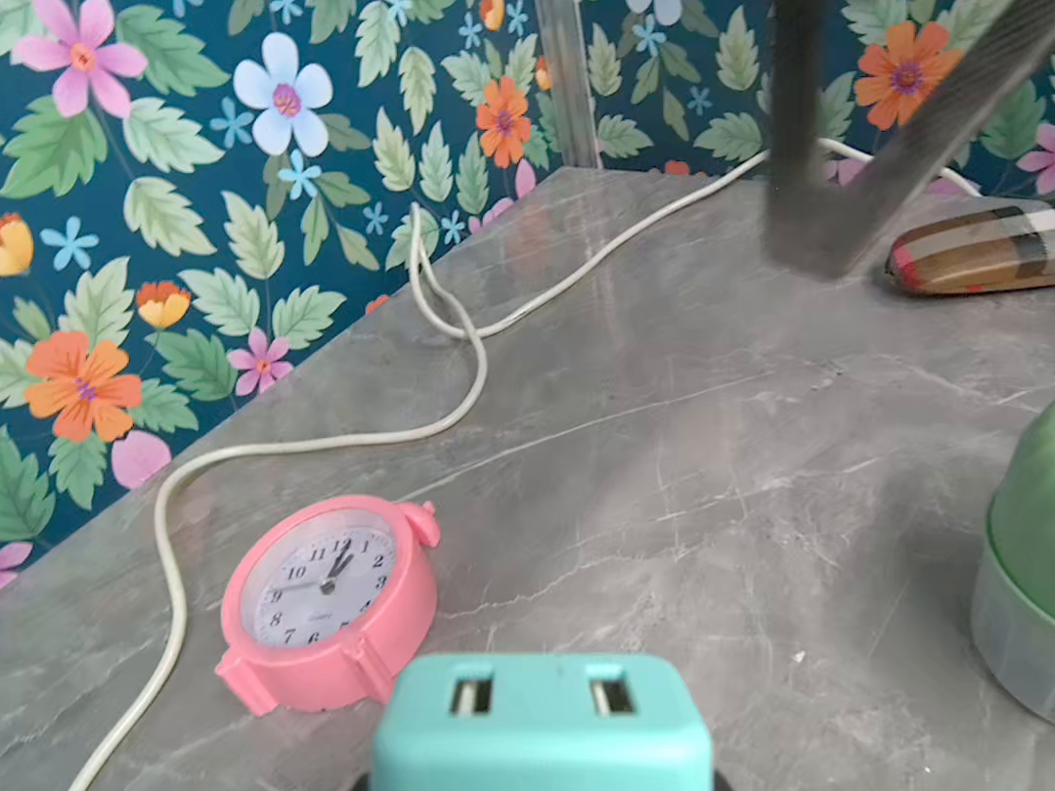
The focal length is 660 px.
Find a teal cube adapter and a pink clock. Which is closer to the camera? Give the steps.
Teal cube adapter: at (542, 778), depth ~ 7.2 cm
Pink clock: at (327, 611), depth ~ 33.0 cm
Comparison: 7.2 < 33.0
Answer: teal cube adapter
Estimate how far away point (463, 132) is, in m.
0.68
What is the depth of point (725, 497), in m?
0.38
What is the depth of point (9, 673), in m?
0.39
